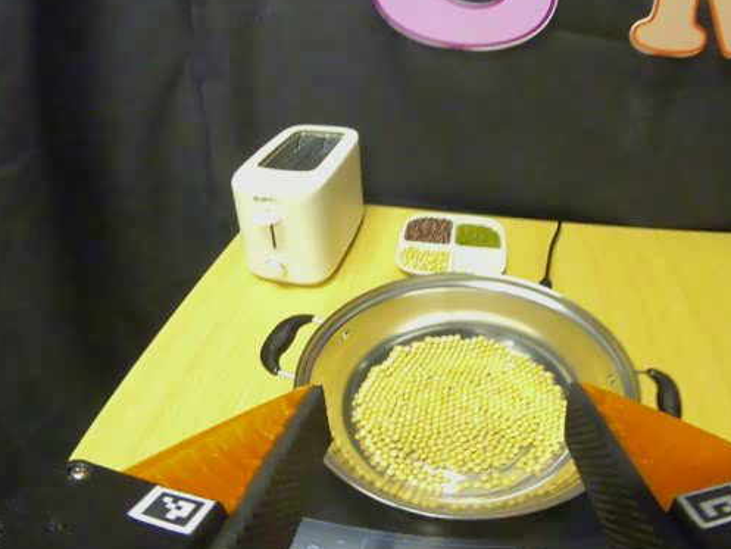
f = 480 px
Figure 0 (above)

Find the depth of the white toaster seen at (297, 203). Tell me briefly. It's roughly 18.9 inches from the lens.
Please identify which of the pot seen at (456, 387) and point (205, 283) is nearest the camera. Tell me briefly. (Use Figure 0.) The pot seen at (456, 387), by the look of it.
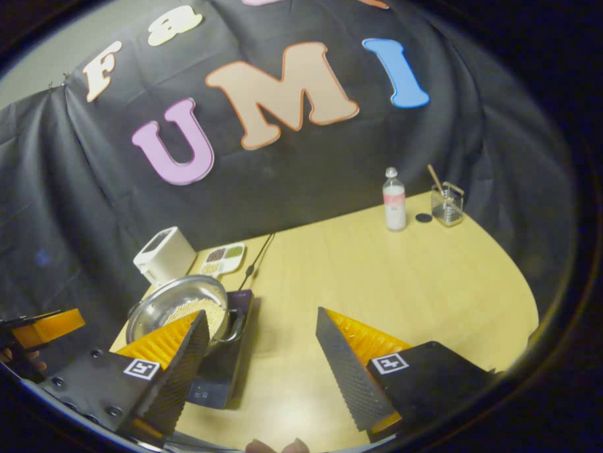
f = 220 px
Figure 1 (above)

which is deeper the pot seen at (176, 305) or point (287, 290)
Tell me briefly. Farther: point (287, 290)
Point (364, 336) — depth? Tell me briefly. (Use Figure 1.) Point (364, 336) sits about 4.1 inches away.
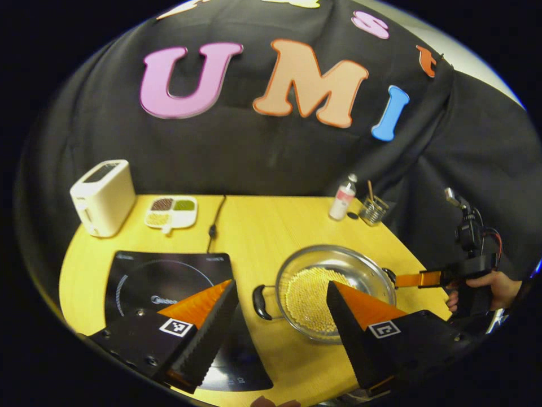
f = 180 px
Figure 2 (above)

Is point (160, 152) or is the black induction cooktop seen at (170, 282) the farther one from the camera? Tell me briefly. Point (160, 152) is farther.
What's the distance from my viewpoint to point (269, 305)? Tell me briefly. The camera is 11.6 inches from point (269, 305).
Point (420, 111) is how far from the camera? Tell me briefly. Around 19.0 inches.
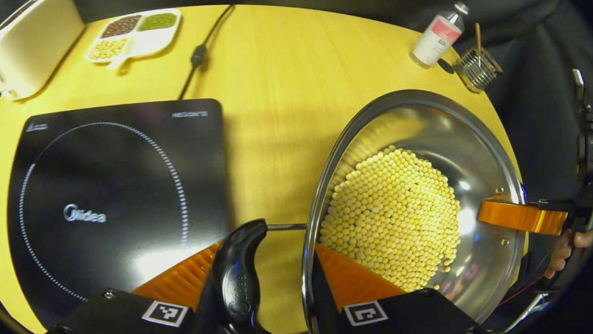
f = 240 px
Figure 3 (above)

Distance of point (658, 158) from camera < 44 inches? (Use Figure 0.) Yes.
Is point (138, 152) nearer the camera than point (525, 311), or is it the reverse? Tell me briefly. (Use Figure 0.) The nearer one is point (525, 311).
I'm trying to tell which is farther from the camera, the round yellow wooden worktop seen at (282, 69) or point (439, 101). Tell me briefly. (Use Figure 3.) The round yellow wooden worktop seen at (282, 69) is deeper.
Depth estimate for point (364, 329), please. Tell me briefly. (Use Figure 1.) Looks like 4.3 inches.
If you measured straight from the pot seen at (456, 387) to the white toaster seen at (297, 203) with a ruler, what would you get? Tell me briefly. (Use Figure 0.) Estimated: 10.2 inches.
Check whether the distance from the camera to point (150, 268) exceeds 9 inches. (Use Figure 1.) Yes.
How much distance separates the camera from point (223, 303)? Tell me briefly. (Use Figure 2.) Roughly 4.0 inches.
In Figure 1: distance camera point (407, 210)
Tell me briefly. Point (407, 210) sits about 25.7 inches away.
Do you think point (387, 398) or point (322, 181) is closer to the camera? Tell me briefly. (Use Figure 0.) Going with point (387, 398).
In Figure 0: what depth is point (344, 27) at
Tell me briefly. Estimated at 21.1 inches.
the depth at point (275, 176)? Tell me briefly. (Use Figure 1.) About 24.9 inches.
